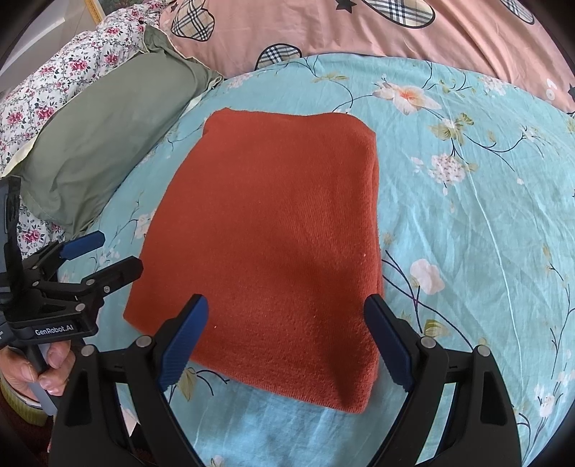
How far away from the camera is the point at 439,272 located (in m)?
0.149

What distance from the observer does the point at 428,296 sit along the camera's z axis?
0.468ft

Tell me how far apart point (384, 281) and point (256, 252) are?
0.106 meters

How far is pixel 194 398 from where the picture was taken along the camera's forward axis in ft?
0.461

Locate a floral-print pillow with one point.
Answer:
(54, 86)

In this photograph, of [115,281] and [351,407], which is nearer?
[351,407]

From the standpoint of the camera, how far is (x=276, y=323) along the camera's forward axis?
0.146 meters

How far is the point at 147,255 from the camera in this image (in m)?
0.200

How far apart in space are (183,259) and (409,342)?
18.1 centimetres

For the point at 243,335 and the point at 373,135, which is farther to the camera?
the point at 373,135

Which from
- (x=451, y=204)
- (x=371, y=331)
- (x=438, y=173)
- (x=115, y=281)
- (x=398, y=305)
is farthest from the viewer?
(x=438, y=173)

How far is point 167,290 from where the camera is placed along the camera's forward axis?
17.8 cm

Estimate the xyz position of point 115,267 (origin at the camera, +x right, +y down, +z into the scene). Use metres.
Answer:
(-0.124, 0.021, 0.128)

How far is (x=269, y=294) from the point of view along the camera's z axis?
155mm

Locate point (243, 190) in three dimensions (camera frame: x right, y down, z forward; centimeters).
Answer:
(-3.7, -4.3, 19.6)

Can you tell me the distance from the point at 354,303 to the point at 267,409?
0.102m

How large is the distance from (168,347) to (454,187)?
27.1 cm

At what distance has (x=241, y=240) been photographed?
0.575 ft
